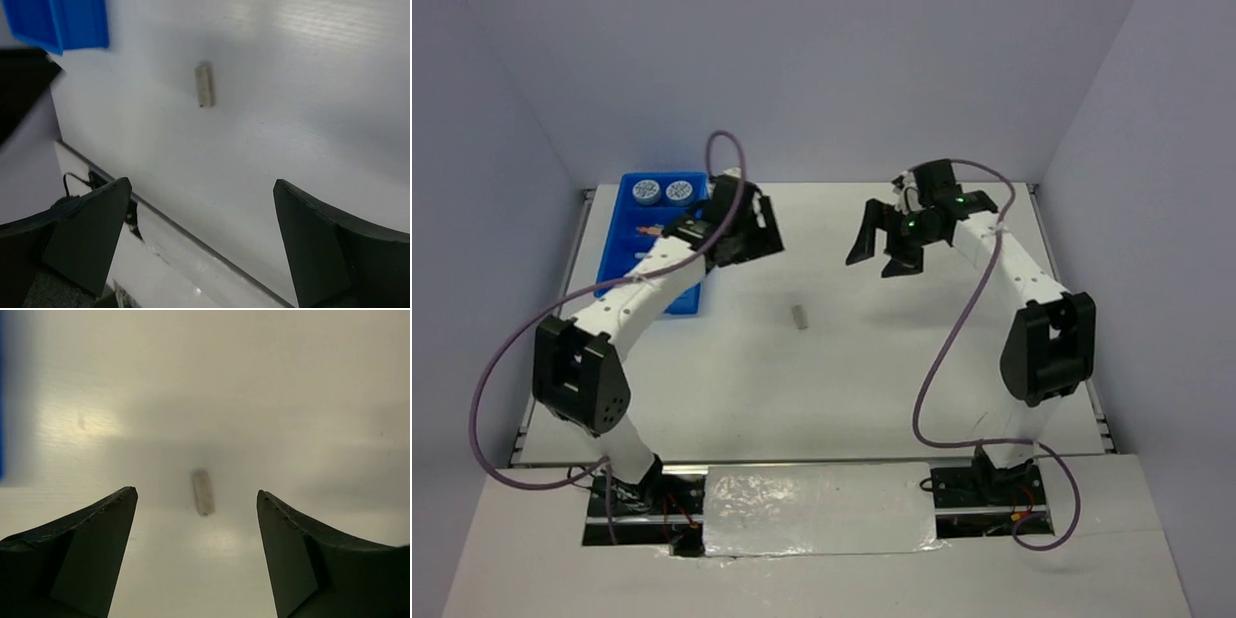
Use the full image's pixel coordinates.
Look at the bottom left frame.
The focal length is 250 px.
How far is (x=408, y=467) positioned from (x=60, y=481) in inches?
20.80

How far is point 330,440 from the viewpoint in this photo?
14.65 inches

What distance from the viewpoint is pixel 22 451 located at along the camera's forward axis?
0.876 ft

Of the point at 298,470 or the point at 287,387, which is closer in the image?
the point at 287,387

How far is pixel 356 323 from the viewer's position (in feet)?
1.17

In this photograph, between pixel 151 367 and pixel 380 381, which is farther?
pixel 380 381

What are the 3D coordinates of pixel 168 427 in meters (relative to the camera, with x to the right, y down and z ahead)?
(-0.044, -0.048, 0.306)

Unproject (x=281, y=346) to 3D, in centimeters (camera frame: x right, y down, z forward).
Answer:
(10.2, -15.8, 33.1)

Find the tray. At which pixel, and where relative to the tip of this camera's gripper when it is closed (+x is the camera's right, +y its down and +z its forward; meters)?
(1, 406), offset (-0.204, -0.078, 0.107)

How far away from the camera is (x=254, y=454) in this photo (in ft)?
1.12

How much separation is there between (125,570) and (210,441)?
0.643 feet

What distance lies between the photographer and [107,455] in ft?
0.95

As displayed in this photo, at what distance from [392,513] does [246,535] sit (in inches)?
10.84

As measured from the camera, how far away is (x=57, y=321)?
0.851ft

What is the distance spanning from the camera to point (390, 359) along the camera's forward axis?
15.03 inches

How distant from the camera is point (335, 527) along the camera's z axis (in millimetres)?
399

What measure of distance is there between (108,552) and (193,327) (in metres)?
0.28

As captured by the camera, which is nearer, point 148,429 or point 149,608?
point 148,429
